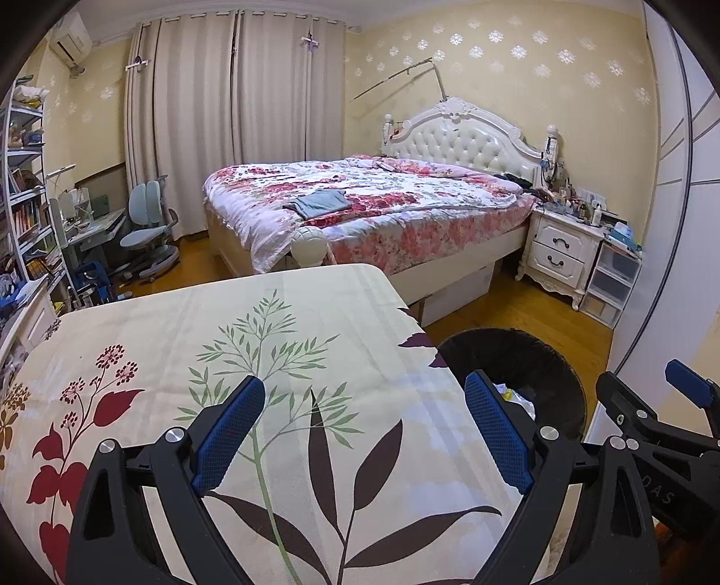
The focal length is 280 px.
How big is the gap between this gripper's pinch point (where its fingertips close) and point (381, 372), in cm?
15.7

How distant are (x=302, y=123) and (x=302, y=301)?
3026mm

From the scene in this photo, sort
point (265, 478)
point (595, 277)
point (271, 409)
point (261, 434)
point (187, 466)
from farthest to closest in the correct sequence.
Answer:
point (595, 277), point (271, 409), point (261, 434), point (265, 478), point (187, 466)

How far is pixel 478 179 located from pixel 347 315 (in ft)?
5.230

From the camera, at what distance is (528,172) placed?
5.569 ft

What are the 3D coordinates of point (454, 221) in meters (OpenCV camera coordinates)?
(0.367, -0.320, 1.021)

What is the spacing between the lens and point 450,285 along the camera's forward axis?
129.5 centimetres

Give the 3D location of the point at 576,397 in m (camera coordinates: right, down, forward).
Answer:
(0.336, 0.148, 0.316)

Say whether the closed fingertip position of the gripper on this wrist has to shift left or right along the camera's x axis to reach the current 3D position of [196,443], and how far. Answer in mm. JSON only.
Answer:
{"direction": "left", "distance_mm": 51}

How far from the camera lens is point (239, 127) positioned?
2197 millimetres

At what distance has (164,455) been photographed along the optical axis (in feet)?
0.181

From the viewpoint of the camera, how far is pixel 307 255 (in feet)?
2.133

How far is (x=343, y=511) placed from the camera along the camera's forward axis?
0.522ft

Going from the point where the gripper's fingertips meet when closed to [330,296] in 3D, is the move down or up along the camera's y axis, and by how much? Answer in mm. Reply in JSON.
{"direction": "up", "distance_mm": 43}

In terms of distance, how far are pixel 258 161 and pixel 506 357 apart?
9.631 ft

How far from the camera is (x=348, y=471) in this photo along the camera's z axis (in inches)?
7.43

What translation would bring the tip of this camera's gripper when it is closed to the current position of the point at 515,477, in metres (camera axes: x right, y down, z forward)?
(0.046, 0.018, -0.069)

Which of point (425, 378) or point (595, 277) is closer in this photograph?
point (425, 378)

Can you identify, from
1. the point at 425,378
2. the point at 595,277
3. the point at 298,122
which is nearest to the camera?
the point at 425,378

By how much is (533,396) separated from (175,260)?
251.1 cm

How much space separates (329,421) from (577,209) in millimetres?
2079

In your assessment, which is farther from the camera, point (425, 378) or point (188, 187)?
point (188, 187)

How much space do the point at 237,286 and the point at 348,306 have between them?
19.4 cm

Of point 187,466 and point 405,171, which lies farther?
point 405,171

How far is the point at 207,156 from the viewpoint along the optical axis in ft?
7.023

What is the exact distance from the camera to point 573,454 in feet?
0.174

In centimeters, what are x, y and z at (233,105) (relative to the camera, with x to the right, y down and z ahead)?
(-128.1, -196.9, 203.2)
